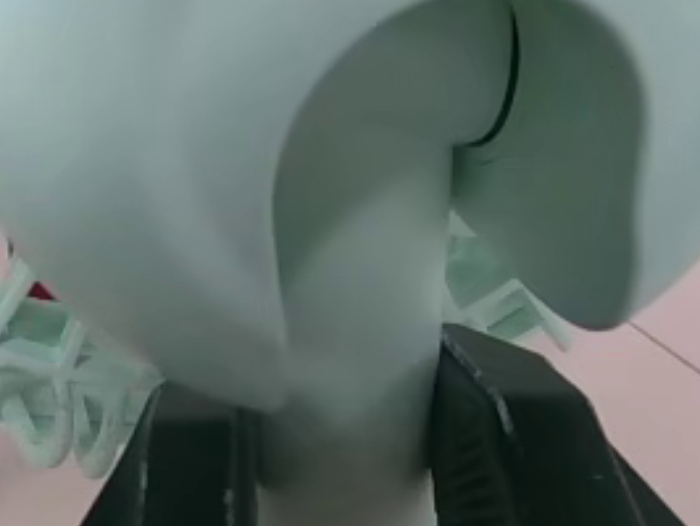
**Question:** I need to know if pixel (198, 351) is closer than 8 cm to the camera. Answer yes or no.
**Answer:** Yes

**Question:** Work out how far pixel (403, 295) is from the camera's viewpoint. Tell me briefly.
**Answer:** Estimated at 7.7 cm.

**Question:** Need depth of pixel (593, 240) from the camera. Tell me briefly.
**Answer:** It's about 7.0 cm away.

**Question:** Depth estimate for pixel (530, 408), please. Tell me briefly.
**Answer:** Roughly 7.1 cm.

